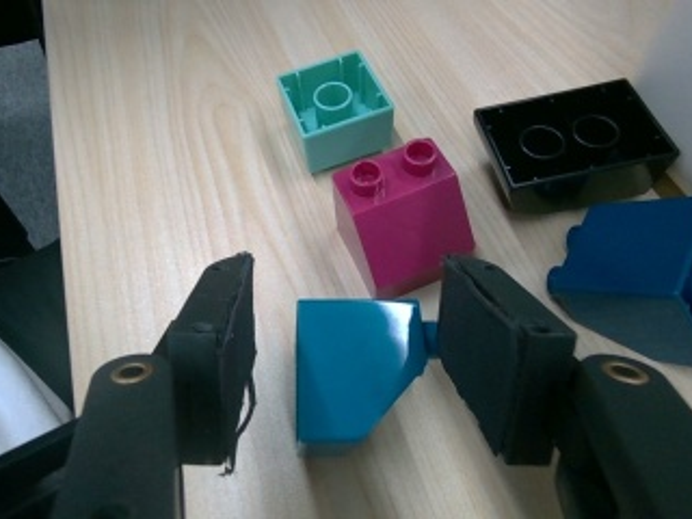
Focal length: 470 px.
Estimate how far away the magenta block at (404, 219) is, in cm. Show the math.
Physical size ≈ 4.0 cm
Endpoints: (379, 154), (428, 282)
Size in pixels = √((428 − 379)² + (282 − 154)²) = 137 px
Depth = focal length × physical size / size in pixels = 470 × 4.0 / 137 = 13.7 cm
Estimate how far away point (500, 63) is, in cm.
18.6
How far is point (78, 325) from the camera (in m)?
0.153
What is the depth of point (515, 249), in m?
0.148
